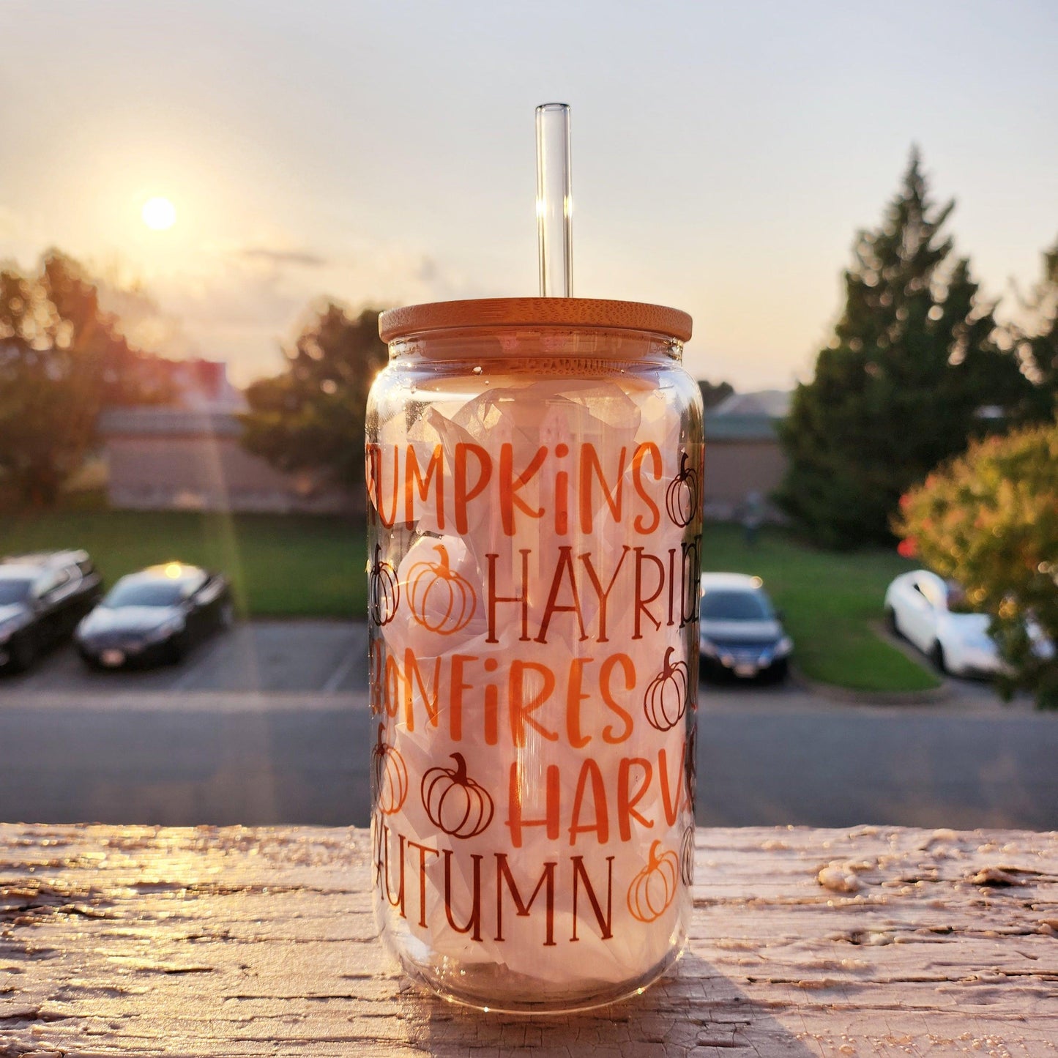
How far does the point at x=601, y=408 lie from the point of view of this shot?
[a] 315 mm [b] 148 mm
=> [a]
i need the depth for the glass can tumbler
[a] 314 mm [b] 667 mm
=> [a]
What is the distance between the camera and the bamboo lid?
[a] 536 mm [b] 313 mm
=> [b]
What's the depth to the point at x=498, y=444?
[a] 170 mm [b] 92 mm [c] 315 mm [d] 584 mm
=> [c]
At what distance from the camera does the point at x=424, y=420 appear?
[a] 318 mm [b] 652 mm
=> [a]
Find the depth of the point at x=61, y=849.
[a] 174 mm [b] 338 mm [c] 90 mm [d] 658 mm
=> [b]
Please estimate how far the glass can tumbler located at x=535, y=648 lies from the bamboo lid located at x=534, y=316.
[a] 129 mm [b] 72 mm
=> [b]
